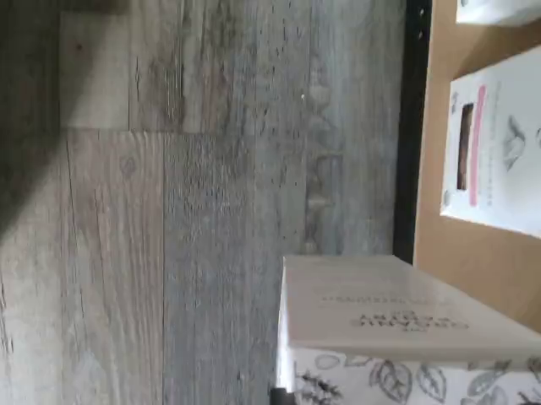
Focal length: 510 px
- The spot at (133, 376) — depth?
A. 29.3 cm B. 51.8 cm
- B
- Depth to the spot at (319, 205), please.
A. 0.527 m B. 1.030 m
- A
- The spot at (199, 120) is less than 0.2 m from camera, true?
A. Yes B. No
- B
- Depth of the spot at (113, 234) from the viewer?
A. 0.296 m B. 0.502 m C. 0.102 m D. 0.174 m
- B
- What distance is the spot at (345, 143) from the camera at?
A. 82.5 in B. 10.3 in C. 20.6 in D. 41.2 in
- C
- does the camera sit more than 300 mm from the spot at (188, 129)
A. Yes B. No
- A
